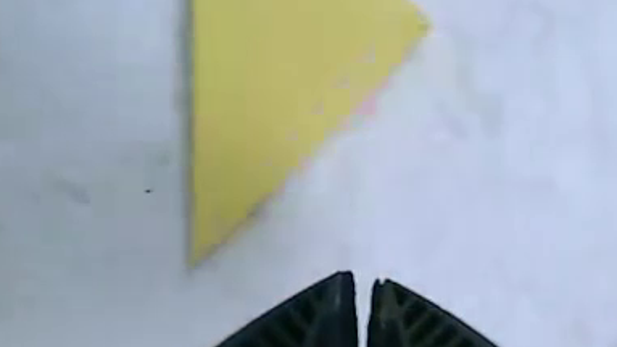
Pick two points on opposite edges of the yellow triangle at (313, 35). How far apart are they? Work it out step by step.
Physical size ≈ 4.6 cm
Edge pixels: (188, 35), (423, 36)
Apparent size = √((423 − 188)² + (36 − 35)²) = 235 px
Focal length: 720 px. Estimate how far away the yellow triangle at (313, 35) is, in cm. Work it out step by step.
Depth = focal length × physical size ÷ apparent size = 720 × 4.6 ÷ 235 = 14.1 cm
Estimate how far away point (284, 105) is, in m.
0.143
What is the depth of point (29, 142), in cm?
15.2
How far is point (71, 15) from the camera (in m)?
0.149
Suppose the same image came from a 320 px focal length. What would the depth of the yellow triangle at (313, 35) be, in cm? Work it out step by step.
Depth = focal length × physical size ÷ apparent size = 320 × 4.6 ÷ 235 = 6.3 cm
